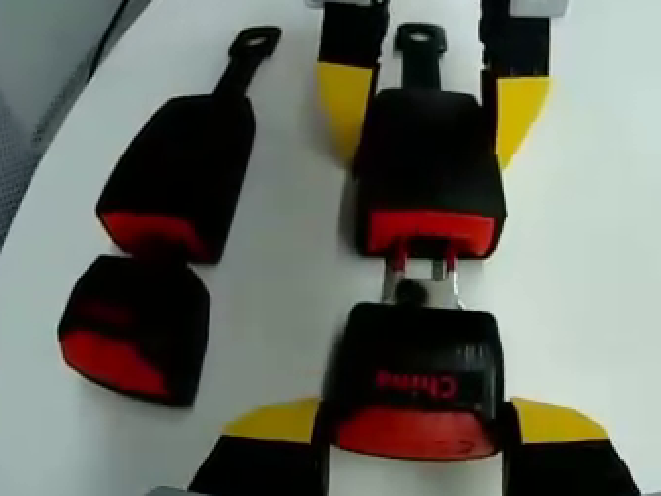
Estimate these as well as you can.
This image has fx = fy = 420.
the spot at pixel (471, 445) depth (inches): 4
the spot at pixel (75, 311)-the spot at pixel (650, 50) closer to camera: spot at pixel (75, 311)
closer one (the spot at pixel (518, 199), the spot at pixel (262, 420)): spot at pixel (262, 420)
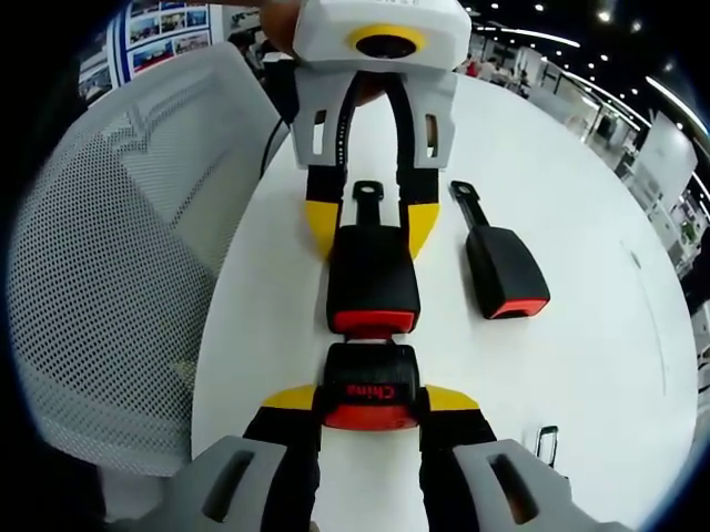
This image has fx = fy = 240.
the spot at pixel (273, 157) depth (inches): 10
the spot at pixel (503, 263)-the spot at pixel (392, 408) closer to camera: spot at pixel (392, 408)
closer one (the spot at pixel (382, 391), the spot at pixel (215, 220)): spot at pixel (382, 391)
